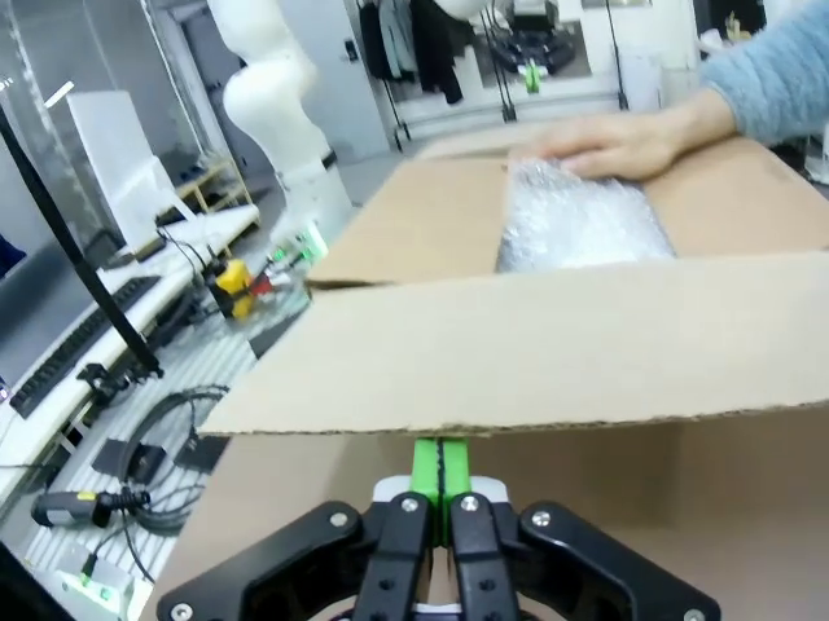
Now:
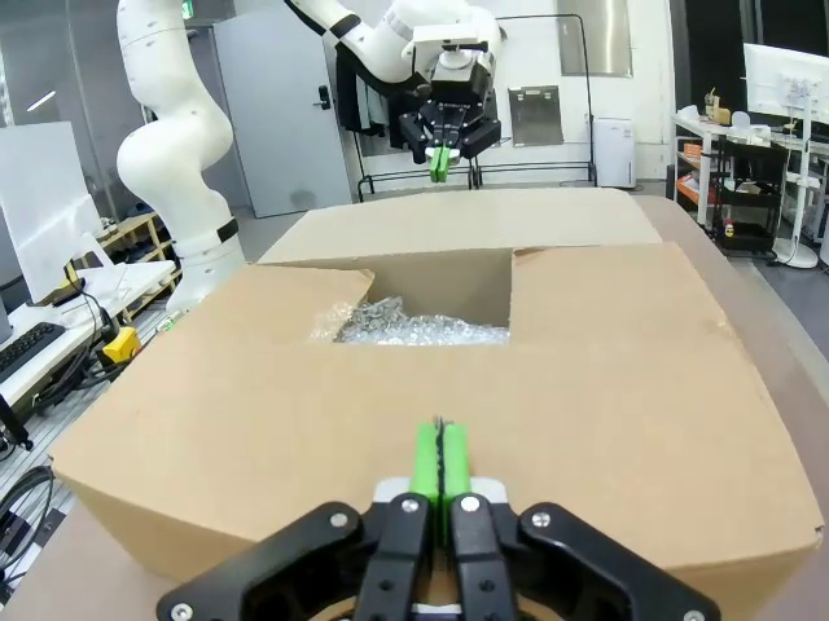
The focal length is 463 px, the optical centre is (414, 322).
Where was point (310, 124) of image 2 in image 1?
[340, 77]
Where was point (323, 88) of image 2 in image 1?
[348, 41]
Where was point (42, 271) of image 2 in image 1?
[136, 224]
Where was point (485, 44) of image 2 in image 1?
out of view
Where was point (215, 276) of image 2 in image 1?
[322, 202]
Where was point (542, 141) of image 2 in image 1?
[569, 74]
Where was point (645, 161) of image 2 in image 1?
[673, 87]
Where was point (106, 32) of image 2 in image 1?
[125, 14]
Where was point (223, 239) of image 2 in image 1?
[327, 169]
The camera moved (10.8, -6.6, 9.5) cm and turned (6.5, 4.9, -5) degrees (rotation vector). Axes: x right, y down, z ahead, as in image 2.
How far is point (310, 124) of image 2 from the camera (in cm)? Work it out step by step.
Same point in image 1: (340, 77)
Lens distortion: too large to triangulate
Estimated depth ≈ 362.7 cm
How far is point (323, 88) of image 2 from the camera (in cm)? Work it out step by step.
Same point in image 1: (348, 41)
Lens distortion: too large to triangulate
Estimated depth ≈ 344.6 cm
